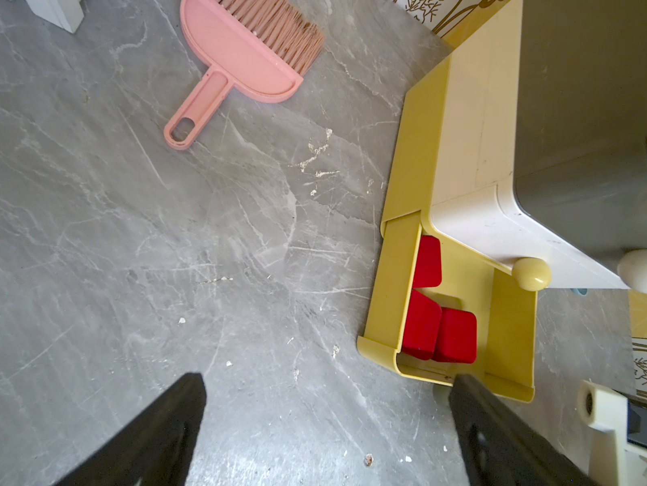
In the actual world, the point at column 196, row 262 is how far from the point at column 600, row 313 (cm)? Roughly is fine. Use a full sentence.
The point at column 196, row 262 and the point at column 600, row 313 sit about 70 centimeters from each other.

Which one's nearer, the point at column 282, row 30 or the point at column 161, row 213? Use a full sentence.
Out of the point at column 282, row 30 and the point at column 161, row 213, closest to the camera is the point at column 161, row 213.

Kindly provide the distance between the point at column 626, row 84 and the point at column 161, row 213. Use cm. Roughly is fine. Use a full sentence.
The distance of the point at column 626, row 84 from the point at column 161, row 213 is about 30 centimeters.

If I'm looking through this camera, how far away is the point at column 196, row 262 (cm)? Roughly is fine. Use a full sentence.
In camera coordinates, the point at column 196, row 262 has a depth of 22 centimeters.

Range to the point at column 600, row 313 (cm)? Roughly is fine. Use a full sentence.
The camera sees the point at column 600, row 313 at a depth of 52 centimeters.

